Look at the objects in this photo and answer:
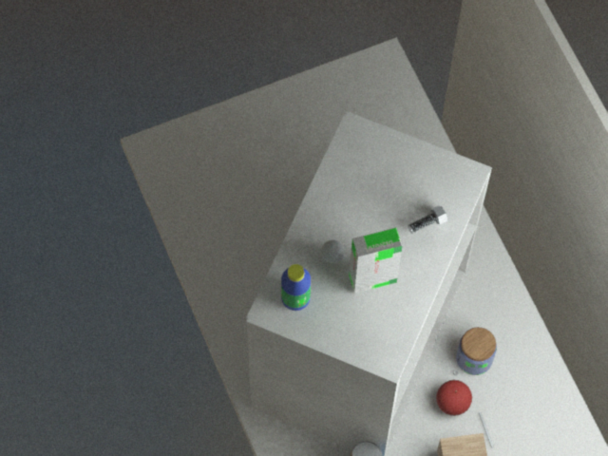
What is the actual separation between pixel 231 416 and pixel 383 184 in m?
1.497

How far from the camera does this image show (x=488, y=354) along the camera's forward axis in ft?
12.039

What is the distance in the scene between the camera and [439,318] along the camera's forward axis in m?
3.792

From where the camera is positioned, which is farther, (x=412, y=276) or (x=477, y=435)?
(x=477, y=435)

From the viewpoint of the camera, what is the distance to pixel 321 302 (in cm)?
326.8

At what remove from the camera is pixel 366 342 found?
323.6cm

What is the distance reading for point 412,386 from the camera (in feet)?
12.231

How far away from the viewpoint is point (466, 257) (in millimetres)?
3767

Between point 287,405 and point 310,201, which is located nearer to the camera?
point 310,201

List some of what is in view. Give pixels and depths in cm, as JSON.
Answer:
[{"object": "jar", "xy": [476, 351], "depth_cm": 367.3}, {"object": "bolt", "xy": [428, 219], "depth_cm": 331.4}]

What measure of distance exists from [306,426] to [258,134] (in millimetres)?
719

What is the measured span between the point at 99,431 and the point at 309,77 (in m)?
1.233

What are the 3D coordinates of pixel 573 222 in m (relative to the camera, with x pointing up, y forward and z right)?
(0.012, 3.920, 0.609)

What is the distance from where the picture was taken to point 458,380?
3692 millimetres

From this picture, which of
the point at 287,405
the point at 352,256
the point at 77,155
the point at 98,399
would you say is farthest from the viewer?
the point at 77,155

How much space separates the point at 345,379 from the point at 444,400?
1.408ft

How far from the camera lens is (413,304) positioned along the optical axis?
3268 mm

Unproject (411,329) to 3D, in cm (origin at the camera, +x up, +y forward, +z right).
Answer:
(-18.9, 324.7, 20.2)
